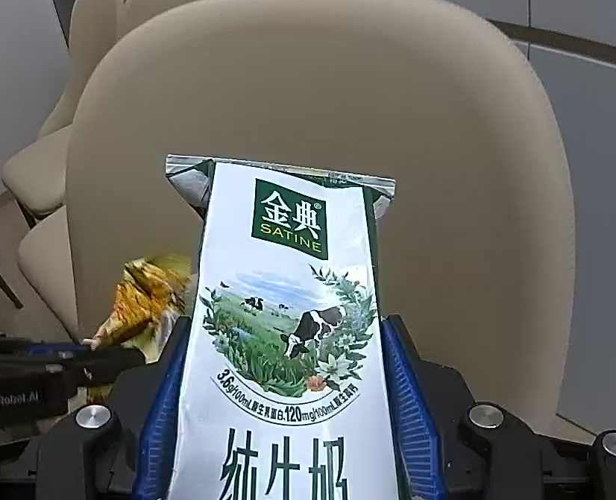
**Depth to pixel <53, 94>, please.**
About 1.949 m.

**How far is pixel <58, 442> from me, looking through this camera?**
About 0.066 m.

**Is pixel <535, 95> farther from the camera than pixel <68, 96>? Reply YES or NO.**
NO.

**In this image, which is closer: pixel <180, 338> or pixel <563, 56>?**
Pixel <180, 338>.

